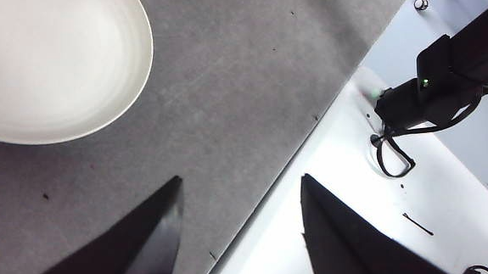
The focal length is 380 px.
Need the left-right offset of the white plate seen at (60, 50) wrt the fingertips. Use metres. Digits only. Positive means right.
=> -0.166
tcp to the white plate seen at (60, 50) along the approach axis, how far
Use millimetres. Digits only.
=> 237
